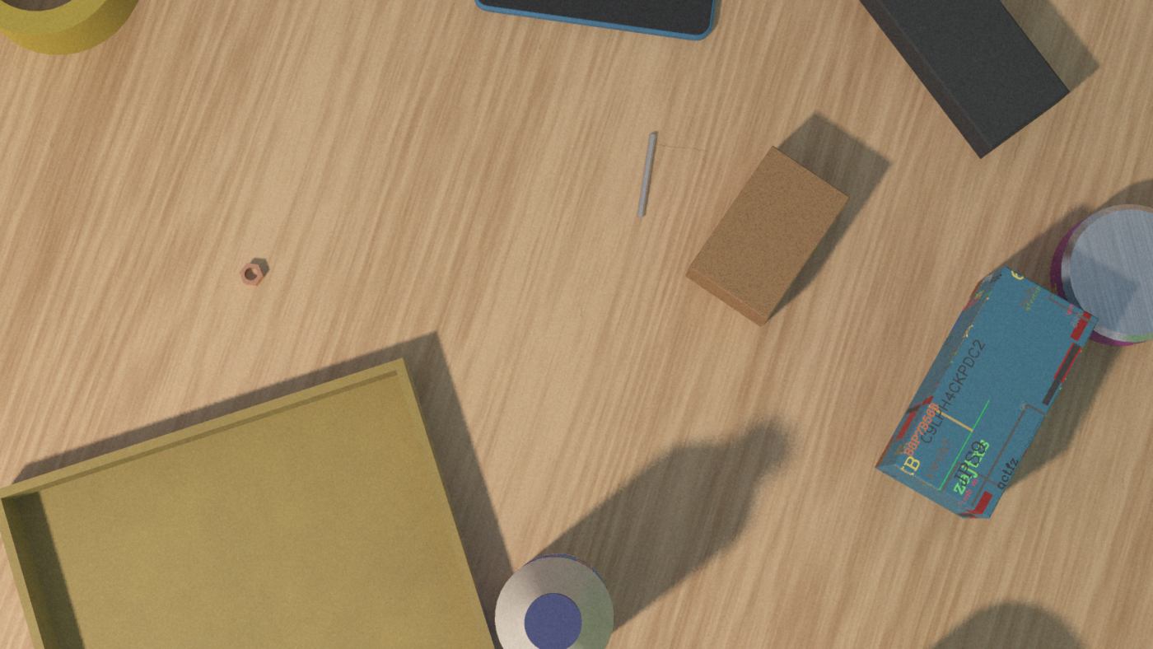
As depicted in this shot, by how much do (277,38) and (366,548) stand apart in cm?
32.8

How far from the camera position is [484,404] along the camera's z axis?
112.0cm

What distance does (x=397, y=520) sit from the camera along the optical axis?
3.640 feet

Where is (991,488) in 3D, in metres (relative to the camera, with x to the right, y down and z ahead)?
(0.240, 0.095, 1.041)

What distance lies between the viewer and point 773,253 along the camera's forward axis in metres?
1.09

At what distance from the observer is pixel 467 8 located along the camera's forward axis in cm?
114.7

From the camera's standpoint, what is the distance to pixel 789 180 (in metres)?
1.09

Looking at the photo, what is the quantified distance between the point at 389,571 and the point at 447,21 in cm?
34.9

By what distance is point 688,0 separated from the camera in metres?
1.14

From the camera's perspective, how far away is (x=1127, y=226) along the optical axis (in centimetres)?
109.6

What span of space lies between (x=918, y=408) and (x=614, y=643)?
234 millimetres

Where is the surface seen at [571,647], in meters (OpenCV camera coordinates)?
(-0.003, 0.172, 0.958)

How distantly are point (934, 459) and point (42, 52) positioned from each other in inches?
23.96

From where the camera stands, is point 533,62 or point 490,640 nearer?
point 490,640

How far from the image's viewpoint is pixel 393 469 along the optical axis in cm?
111.3
